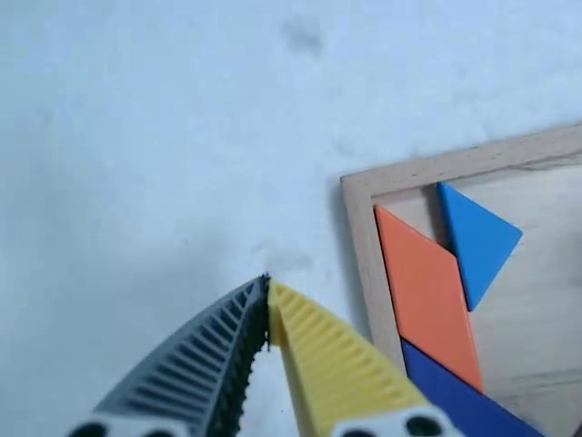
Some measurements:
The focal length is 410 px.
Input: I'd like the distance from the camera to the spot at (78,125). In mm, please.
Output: Roughly 192 mm from the viewpoint.
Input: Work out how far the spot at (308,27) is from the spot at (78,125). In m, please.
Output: 0.114 m or so.
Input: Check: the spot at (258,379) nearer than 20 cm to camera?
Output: Yes.
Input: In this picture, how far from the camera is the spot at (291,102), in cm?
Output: 17.8 cm from the camera.
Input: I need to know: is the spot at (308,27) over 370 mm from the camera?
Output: No.
